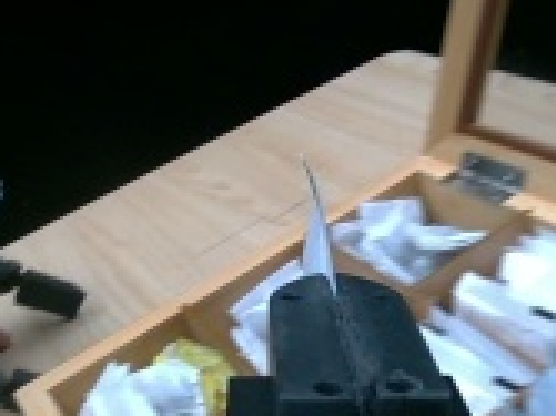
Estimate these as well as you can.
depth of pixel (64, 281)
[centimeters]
It's about 46 cm away.
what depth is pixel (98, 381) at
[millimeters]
That's 298 mm.
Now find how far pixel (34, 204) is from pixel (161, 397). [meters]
Estimated: 0.69 m.
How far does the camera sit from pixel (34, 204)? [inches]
About 36 in from the camera.
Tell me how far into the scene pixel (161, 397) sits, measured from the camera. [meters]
That's 0.28 m.
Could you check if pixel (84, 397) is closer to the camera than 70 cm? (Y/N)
Y
